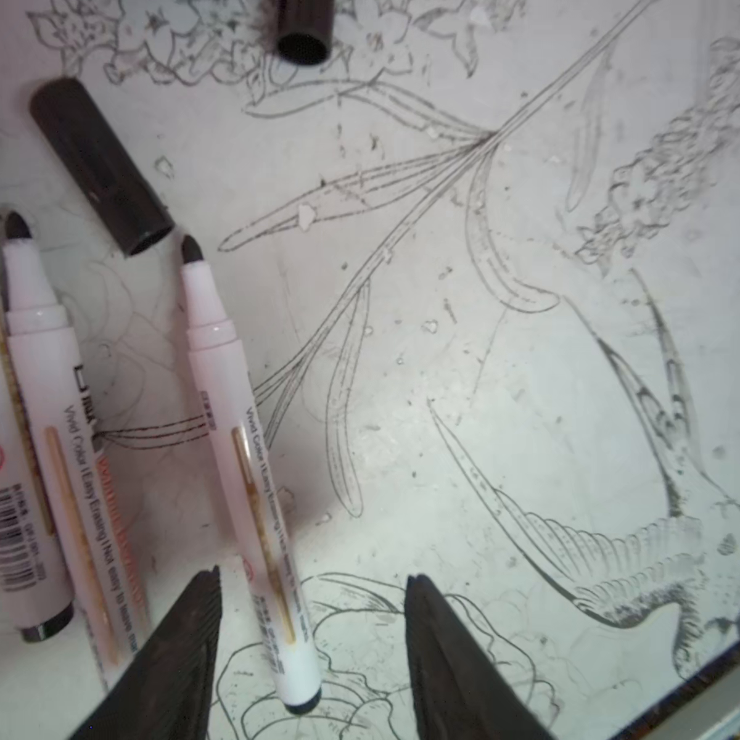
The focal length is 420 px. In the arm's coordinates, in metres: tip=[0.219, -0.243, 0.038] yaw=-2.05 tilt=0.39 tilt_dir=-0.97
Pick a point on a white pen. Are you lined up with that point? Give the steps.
White pen: pixel (217, 350)
Where the gripper would land: (294, 553)
Offset right in the picture ≈ -0.018 m
Offset up in the picture ≈ 0.052 m
Picture right, in the arm's axes = (cos(yaw), sin(yaw)) = (cos(-2.05), sin(-2.05)) = (-0.461, -0.887)
Picture up, in the arm's axes = (-sin(yaw), cos(yaw)) = (0.887, -0.461)
Move = offset right × picture right + offset up × picture up = -0.018 × (-0.461, -0.887) + 0.052 × (0.887, -0.461) = (0.054, -0.008) m
Target = tip + move = (0.219, -0.243) + (0.054, -0.008) = (0.273, -0.251) m
Distance to move = √(0.054² + (-0.008)²) = 0.055 m
Lined up (within 0.02 m)? 0.055 ≥ 0.02, so no
